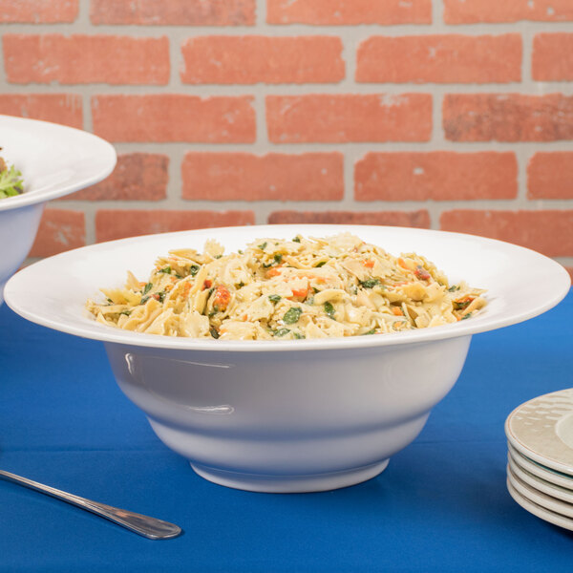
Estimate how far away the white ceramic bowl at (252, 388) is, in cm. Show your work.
Edge pixels: (3, 293), (567, 293)
Actual span ≈ 35.0 cm
Apparent span = 567 - 3 = 564 px
Focal length ≈ 1990 px
Distance from the camera = focal length × actual span / apparent span = 1990 × 35.0 / 564 = 123.5 cm
